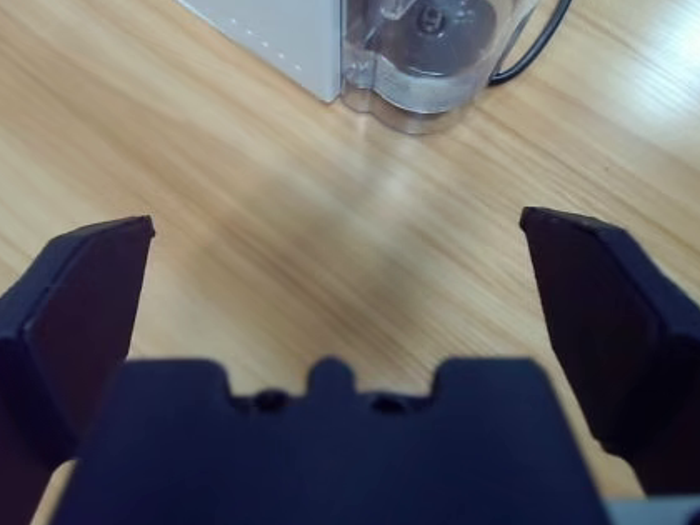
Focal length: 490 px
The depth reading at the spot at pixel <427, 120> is 271mm.
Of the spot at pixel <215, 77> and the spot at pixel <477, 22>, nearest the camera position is the spot at pixel <477, 22>.
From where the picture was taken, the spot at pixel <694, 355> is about 74mm away.
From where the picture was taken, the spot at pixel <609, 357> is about 87mm away.
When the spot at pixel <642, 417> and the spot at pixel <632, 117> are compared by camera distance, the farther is the spot at pixel <632, 117>.
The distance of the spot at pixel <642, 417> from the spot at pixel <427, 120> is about 215mm.
